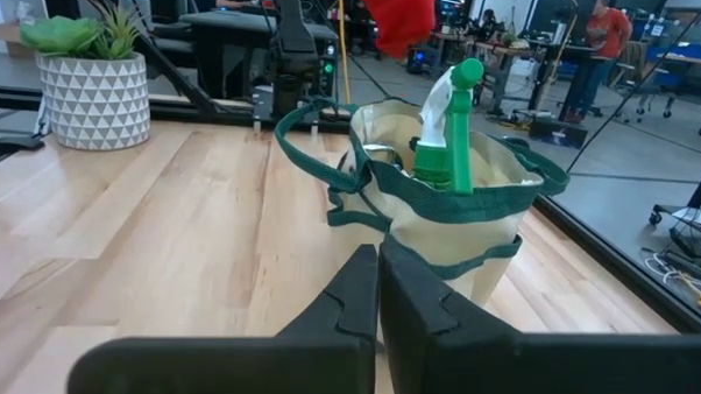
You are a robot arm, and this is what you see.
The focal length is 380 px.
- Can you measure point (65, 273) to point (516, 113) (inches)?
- 196.5 in
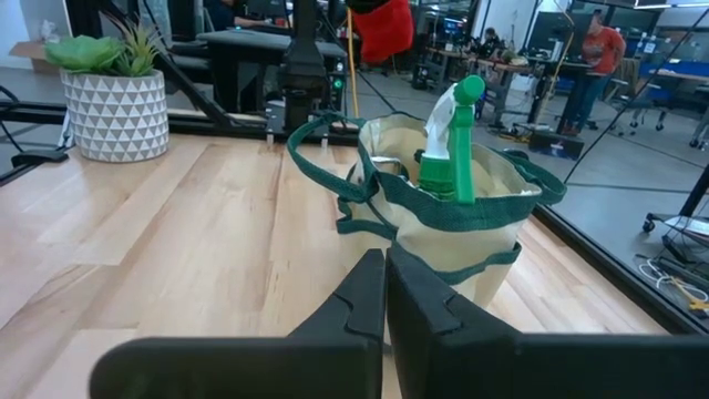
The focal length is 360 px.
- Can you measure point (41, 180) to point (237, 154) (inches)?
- 10.6 in
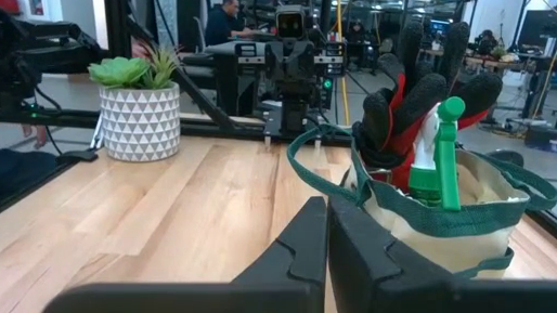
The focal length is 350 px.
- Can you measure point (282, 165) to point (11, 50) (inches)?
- 23.4 in
